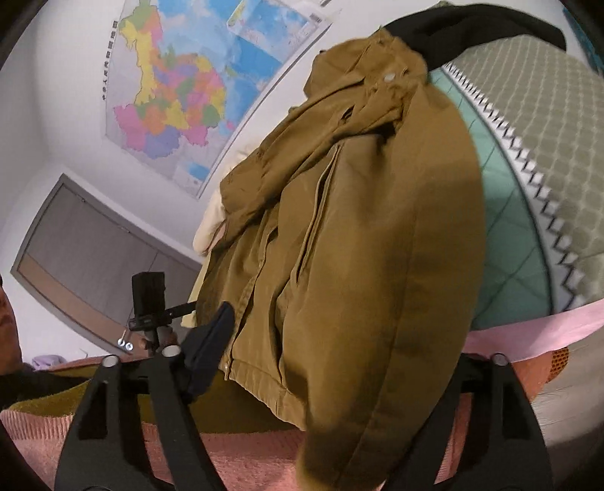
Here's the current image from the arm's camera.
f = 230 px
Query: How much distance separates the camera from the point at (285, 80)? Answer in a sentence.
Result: It's 49.9 centimeters away.
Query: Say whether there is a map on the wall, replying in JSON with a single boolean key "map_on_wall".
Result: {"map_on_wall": true}
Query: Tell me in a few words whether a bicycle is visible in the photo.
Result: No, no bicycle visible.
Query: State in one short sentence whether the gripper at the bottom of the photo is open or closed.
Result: The gripper is open.
